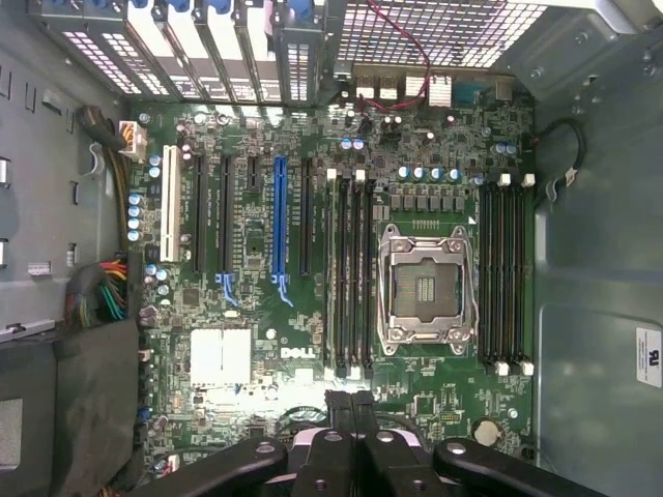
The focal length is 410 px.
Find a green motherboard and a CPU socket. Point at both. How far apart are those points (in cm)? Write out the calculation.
Green motherboard: pixel (288, 220), depth ≈ 32.2 cm
CPU socket: pixel (427, 302), depth ≈ 32.6 cm
Gap in the image plane ≈ 12.8 cm
Depth gap = 32.6 − 32.2 = 0.4 cm
Straight-line distance = √(gap in the image plane² + depth gap²) = √(12.8² + 0.4²) = 12.8 cm
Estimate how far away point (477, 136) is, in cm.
33.5
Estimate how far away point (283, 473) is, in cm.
9.0
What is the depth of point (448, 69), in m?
0.298
